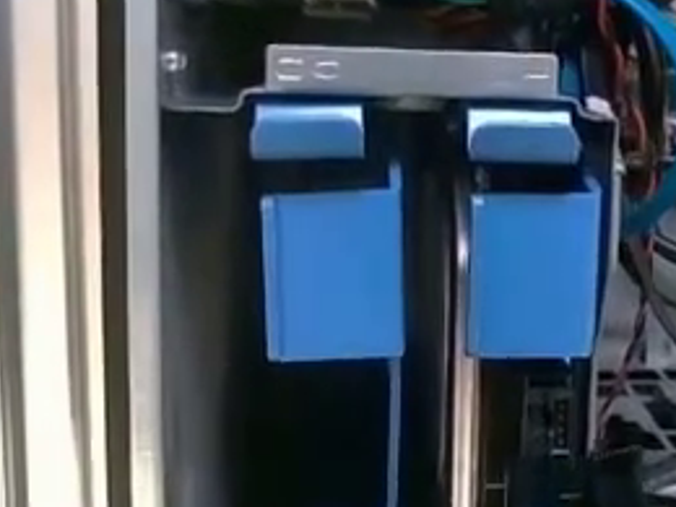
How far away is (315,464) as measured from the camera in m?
0.284

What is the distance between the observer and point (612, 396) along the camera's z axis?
278mm

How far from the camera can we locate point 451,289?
166mm

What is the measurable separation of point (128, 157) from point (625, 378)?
0.190 meters

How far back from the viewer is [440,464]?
17.9cm

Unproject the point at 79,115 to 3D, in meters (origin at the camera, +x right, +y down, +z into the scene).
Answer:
(-0.074, -0.041, 0.311)

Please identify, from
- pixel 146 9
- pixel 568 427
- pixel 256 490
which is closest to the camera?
pixel 146 9

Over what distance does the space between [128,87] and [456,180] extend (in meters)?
0.052

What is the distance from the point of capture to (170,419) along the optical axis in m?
0.162

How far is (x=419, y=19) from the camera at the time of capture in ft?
0.747

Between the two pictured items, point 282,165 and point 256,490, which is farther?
point 256,490

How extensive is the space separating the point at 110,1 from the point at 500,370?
81mm

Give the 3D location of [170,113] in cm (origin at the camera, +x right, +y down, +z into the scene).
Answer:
(-2.3, -2.0, 15.0)

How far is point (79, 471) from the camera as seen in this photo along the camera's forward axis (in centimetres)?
33.0

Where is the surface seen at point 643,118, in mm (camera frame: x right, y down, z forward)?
(69, -31, 226)

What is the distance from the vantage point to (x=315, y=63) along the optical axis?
0.154 m

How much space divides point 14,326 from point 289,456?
0.314ft

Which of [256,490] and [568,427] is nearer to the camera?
[568,427]

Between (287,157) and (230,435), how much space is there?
0.355 ft

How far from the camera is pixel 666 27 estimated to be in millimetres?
179

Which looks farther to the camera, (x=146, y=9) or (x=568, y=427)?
(x=568, y=427)

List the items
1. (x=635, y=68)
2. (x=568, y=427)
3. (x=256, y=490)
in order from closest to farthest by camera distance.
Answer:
(x=568, y=427) < (x=635, y=68) < (x=256, y=490)

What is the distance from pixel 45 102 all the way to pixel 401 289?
7.24 inches
